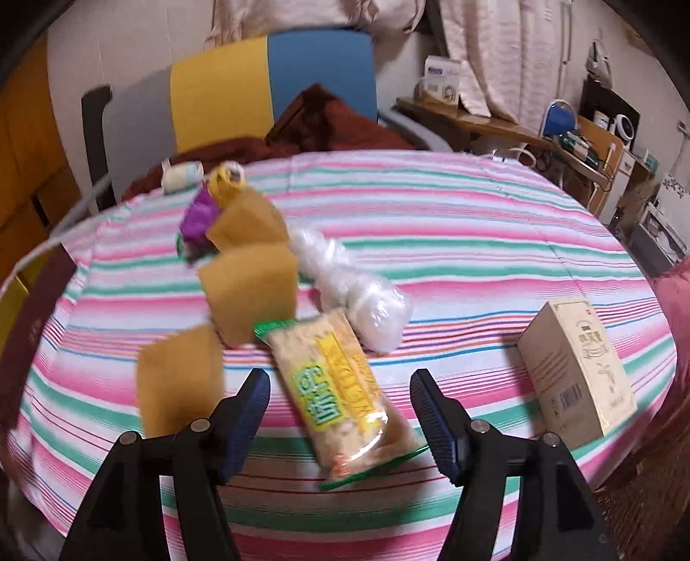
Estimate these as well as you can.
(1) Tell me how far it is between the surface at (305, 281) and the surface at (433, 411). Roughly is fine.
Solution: About 156 mm.
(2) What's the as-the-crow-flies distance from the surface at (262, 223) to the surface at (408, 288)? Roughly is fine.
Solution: About 124 mm.
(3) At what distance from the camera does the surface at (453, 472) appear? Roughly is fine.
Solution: About 61 mm.
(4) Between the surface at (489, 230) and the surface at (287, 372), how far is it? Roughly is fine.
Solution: About 270 mm.
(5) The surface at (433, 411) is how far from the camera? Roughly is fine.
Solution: About 88 mm.
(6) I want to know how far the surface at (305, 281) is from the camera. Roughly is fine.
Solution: About 219 mm.
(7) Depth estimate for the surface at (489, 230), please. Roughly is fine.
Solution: About 266 mm.
